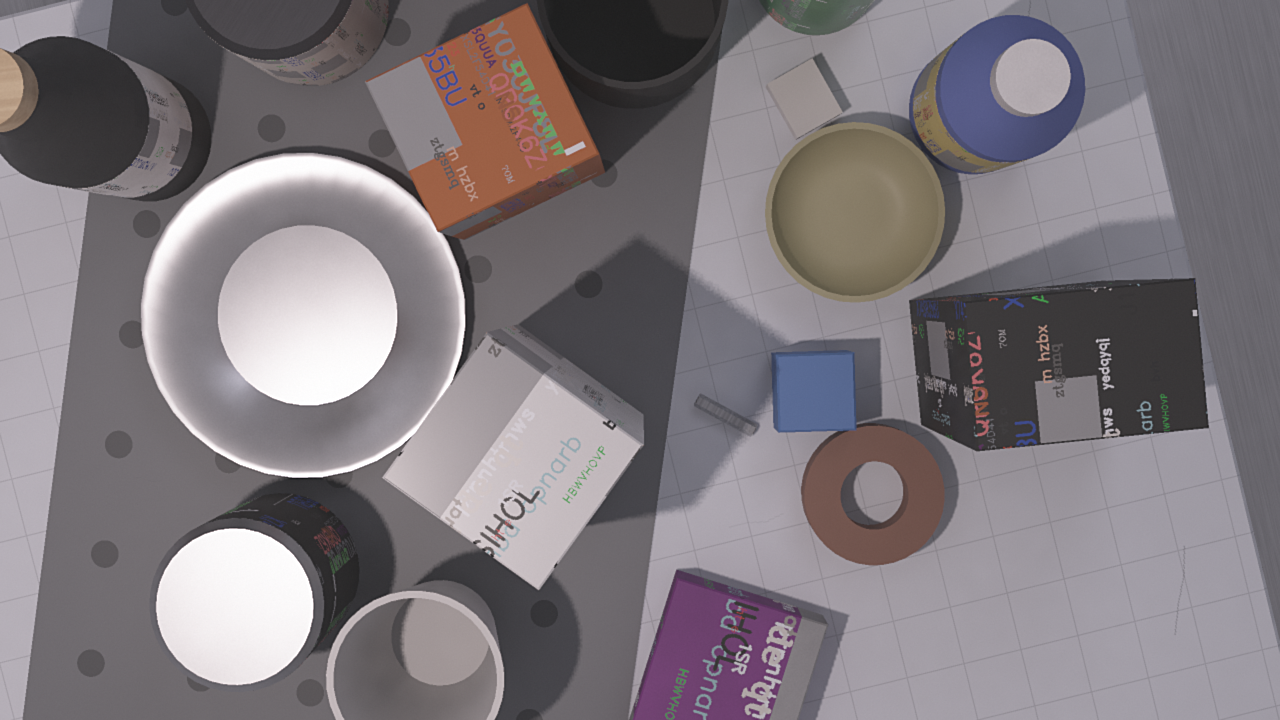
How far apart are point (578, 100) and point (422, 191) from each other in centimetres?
14.6

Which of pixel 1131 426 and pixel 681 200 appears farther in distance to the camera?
pixel 681 200

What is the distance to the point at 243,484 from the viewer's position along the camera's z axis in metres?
0.918

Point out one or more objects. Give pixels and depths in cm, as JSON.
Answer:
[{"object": "box", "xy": [1060, 363], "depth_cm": 76.1}]

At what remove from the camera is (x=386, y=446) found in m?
0.901

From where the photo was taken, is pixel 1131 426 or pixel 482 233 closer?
pixel 1131 426

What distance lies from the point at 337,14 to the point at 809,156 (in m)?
0.233

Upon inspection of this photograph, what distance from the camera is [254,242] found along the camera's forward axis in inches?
35.83

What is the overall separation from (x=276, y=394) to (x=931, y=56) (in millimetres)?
349

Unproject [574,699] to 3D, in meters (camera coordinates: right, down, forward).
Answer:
(-0.031, 0.163, 0.921)

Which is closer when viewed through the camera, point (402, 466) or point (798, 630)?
point (402, 466)

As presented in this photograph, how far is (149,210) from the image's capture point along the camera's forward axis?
0.914 m

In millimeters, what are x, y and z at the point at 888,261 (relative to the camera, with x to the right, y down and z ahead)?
(117, -46, 907)

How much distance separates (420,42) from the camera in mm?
911

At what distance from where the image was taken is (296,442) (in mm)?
905

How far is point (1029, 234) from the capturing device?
0.914 metres

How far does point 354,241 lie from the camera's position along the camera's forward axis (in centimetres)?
91.0

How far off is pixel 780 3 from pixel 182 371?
326 millimetres
